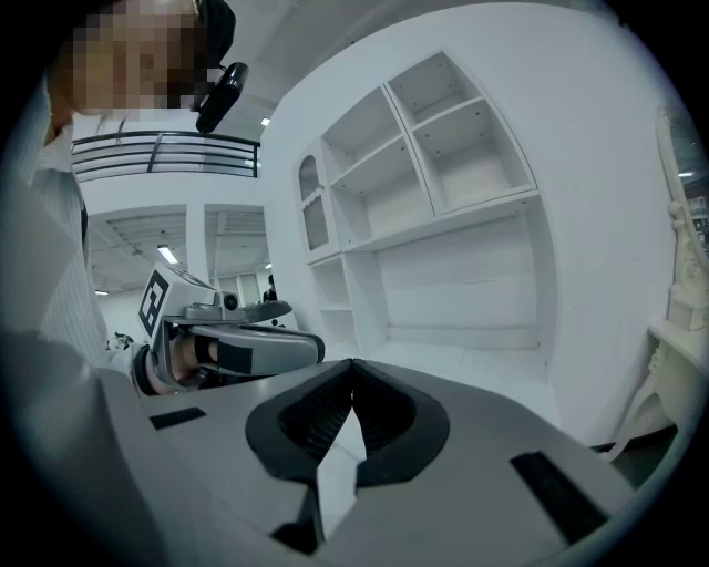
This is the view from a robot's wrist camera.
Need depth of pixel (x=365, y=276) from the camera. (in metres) 0.813
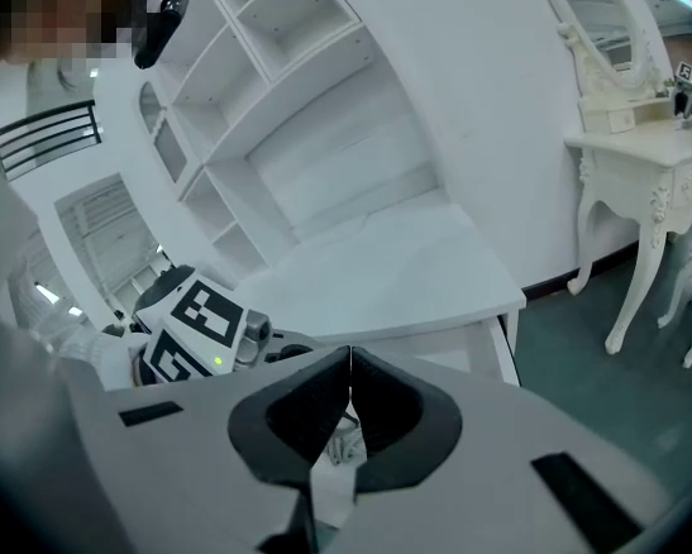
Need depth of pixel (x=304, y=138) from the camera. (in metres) 0.644
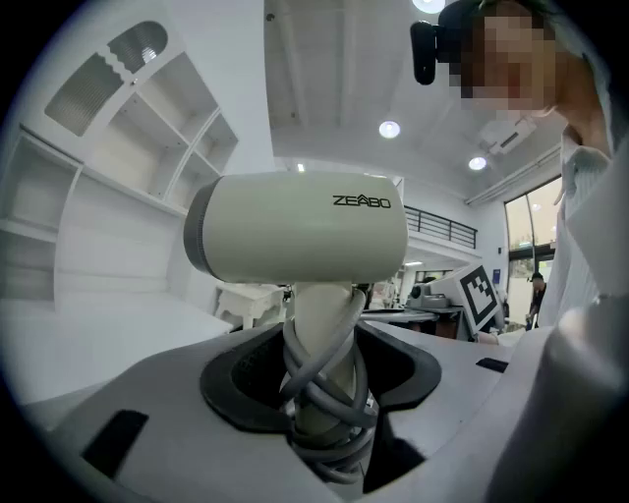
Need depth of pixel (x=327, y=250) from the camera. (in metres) 0.084
